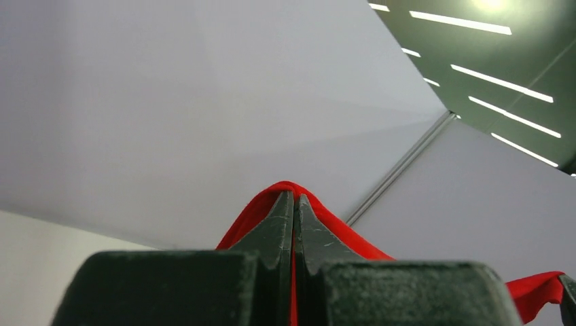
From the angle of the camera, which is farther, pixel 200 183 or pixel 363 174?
pixel 363 174

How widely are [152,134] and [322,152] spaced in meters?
0.504

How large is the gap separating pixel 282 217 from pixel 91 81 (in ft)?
2.309

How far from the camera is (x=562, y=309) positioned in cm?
42.3

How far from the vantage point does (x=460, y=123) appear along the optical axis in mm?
1059

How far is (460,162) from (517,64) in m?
1.895

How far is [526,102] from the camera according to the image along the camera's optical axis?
8.167 ft

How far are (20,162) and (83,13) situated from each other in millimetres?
371

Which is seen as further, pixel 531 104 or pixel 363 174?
pixel 531 104

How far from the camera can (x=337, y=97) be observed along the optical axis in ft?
2.851

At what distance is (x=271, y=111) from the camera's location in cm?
81.8

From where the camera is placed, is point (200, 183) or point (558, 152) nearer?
point (200, 183)

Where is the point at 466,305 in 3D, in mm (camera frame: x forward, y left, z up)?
(30, -18, -15)

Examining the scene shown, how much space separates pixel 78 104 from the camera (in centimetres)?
64.2

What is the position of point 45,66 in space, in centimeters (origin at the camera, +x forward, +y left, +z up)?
(58.7, 50.0, 19.5)

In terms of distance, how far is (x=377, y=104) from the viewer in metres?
0.940

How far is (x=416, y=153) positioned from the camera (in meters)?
1.088
